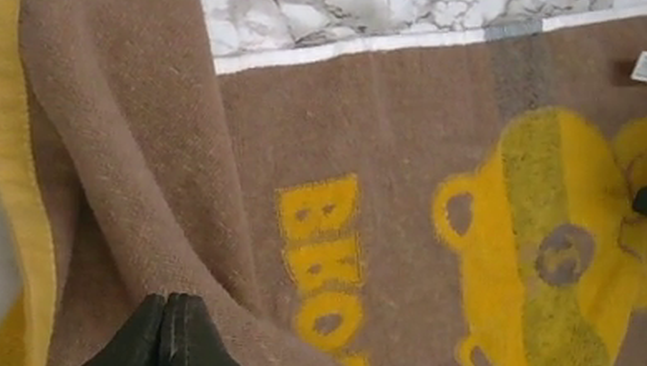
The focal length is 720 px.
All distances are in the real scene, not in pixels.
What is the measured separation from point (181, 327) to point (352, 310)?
209mm

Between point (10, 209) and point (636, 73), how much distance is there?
0.38 meters

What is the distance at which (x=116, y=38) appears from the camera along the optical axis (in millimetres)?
250

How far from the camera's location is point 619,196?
1.471 feet

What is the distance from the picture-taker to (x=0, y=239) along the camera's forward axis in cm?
23.1

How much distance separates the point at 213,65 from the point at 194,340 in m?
0.18

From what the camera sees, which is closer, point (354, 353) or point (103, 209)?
point (103, 209)

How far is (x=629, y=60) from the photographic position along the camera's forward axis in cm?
45.9

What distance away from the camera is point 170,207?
0.26 m

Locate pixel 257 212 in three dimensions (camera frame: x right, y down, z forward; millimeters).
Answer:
(-28, 12, 295)

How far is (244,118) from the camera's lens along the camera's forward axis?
293mm

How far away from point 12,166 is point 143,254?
54mm

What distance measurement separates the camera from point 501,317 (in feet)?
1.26

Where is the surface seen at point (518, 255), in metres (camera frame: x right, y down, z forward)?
(0.099, 0.038, 0.393)

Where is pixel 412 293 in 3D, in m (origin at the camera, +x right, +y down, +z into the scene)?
(0.040, 0.052, 0.347)

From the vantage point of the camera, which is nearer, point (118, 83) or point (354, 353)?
point (118, 83)

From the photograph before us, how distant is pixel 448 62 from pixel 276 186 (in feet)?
0.39

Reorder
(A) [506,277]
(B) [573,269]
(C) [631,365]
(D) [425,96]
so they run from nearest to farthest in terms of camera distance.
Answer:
(D) [425,96]
(A) [506,277]
(B) [573,269]
(C) [631,365]

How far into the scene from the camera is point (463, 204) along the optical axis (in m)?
0.37

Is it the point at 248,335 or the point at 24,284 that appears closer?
the point at 24,284

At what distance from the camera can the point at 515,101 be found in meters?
0.39

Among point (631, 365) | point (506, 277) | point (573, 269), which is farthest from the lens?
point (631, 365)

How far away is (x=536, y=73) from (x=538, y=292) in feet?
0.38
